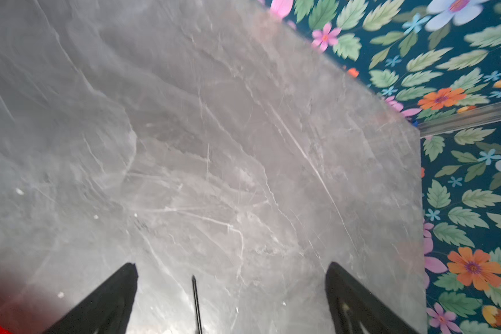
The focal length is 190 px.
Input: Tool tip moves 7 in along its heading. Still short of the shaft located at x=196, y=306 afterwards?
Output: No.
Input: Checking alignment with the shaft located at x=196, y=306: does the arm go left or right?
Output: Left.
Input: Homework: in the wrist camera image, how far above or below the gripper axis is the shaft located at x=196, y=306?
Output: Down 6.8 in.
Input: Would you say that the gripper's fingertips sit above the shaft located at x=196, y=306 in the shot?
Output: Yes.
